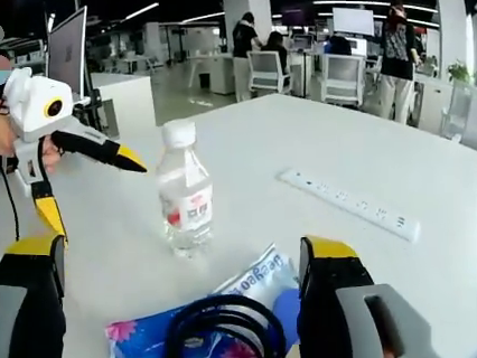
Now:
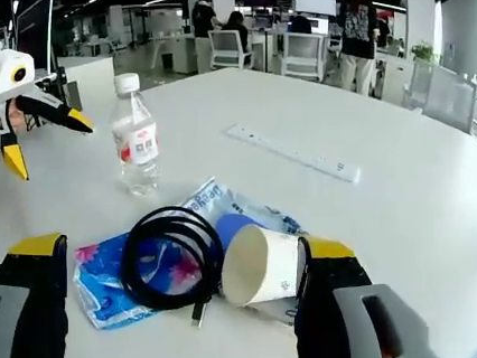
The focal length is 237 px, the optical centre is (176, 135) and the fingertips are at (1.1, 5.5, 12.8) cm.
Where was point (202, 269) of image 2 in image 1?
out of view
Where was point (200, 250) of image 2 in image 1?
[260, 341]
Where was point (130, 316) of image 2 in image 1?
out of view
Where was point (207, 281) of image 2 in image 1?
out of view
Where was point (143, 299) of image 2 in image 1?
out of view
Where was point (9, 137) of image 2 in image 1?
[42, 186]
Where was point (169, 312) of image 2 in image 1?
out of view
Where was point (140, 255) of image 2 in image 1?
[185, 338]
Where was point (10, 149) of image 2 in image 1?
[44, 202]
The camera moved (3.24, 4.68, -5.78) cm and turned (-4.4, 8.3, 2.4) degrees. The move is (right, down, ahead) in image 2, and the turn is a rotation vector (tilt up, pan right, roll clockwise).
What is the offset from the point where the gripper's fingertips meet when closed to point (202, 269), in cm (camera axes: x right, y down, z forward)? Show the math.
Match in image 1: out of view, so can't triangulate
Estimated depth: about 19.6 cm
Right of the camera: about 2.4 cm
Down from the camera: about 12.6 cm
Offset = (right, down, depth) - fingertips = (2.4, 12.6, 19.6) - (1.1, 5.5, 12.8) = (1.3, 7.1, 6.8) cm
Is that point where the fingertips would close? no
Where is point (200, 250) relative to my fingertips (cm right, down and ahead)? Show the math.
Match in image 1: (260, 341)
Lens distortion: too large to triangulate
Estimated depth: about 20.7 cm
Right of the camera: about 2.3 cm
Down from the camera: about 11.0 cm
Offset = (right, down, depth) - fingertips = (2.3, 11.0, 20.7) - (1.1, 5.5, 12.8) = (1.2, 5.5, 7.9) cm
Is that point where the fingertips would close? no
